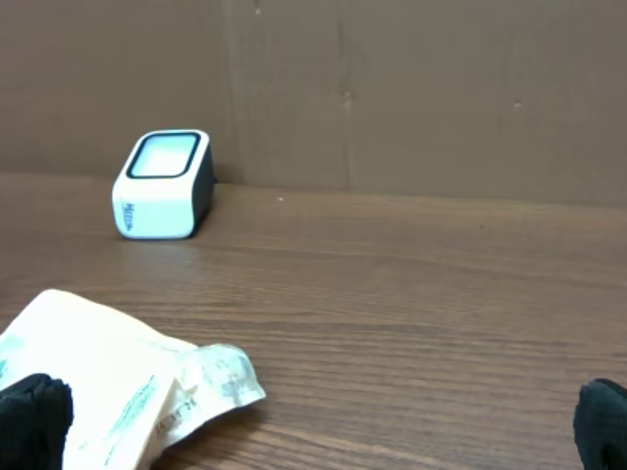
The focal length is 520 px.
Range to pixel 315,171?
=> 66.5 cm
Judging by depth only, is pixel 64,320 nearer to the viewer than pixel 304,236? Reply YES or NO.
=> YES
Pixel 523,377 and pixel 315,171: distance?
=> 39.0 cm
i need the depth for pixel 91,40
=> 69.0 cm
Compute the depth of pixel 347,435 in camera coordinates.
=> 31.8 cm
